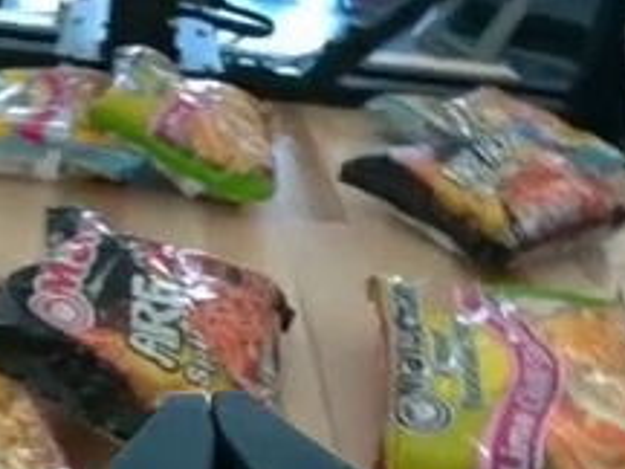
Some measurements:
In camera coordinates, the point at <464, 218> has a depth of 53 centimeters.
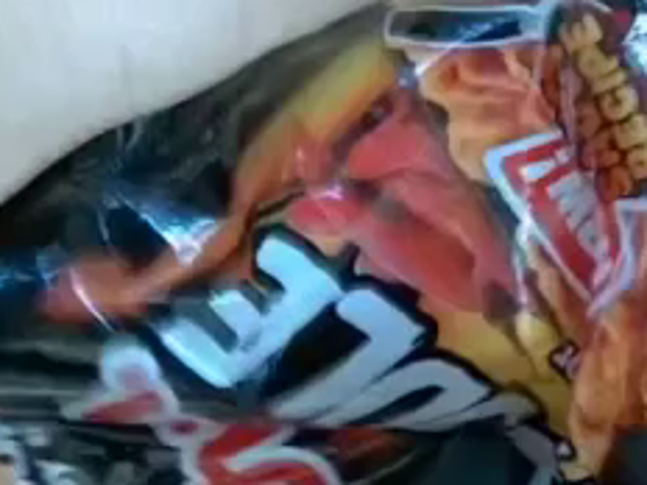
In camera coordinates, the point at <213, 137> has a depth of 10 centimeters.
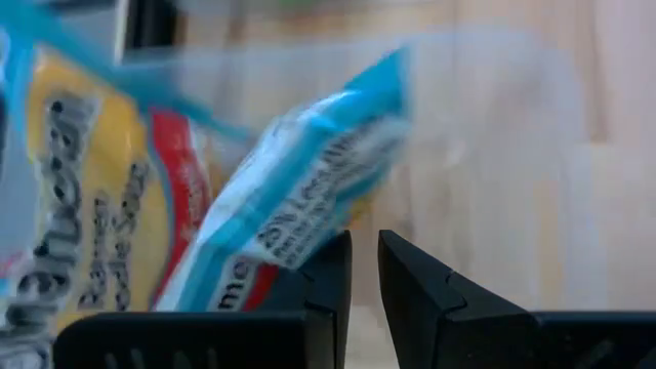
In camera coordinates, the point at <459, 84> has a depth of 18 centimeters.
